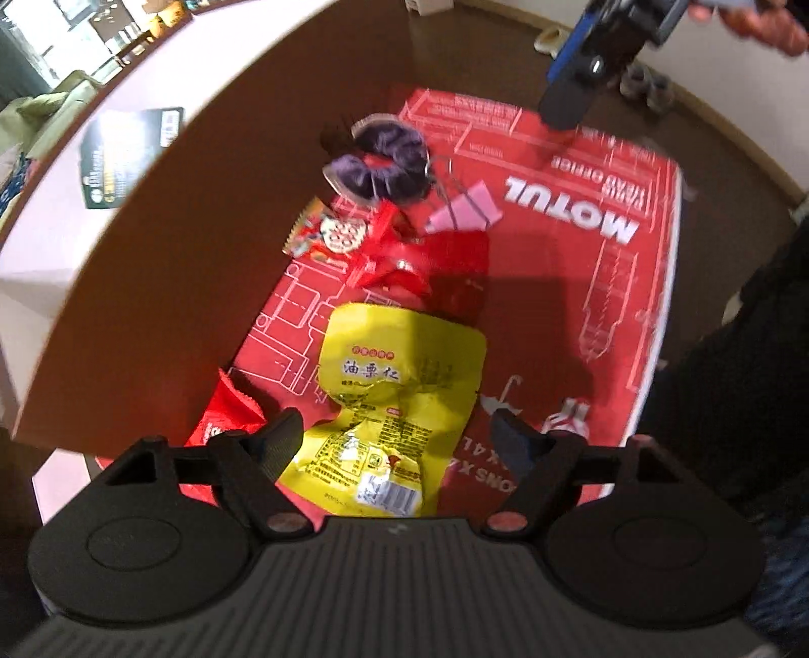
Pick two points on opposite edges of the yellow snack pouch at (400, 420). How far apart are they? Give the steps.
Real span: about 6.6 cm
Edge pixels: (330, 398), (461, 439)
Span in the image = sqrt((461 - 330)^2 + (439 - 398)^2) = 137 px
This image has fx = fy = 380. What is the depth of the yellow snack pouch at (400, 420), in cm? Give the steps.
Distance from the camera = focal length * real span / span in the image = 380 * 6.6 / 137 = 18.3 cm
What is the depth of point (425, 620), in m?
0.038
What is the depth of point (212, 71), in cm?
31.6
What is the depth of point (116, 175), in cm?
25.2
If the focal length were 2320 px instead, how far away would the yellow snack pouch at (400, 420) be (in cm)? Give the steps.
Distance from the camera = focal length * real span / span in the image = 2320 * 6.6 / 137 = 111.8 cm
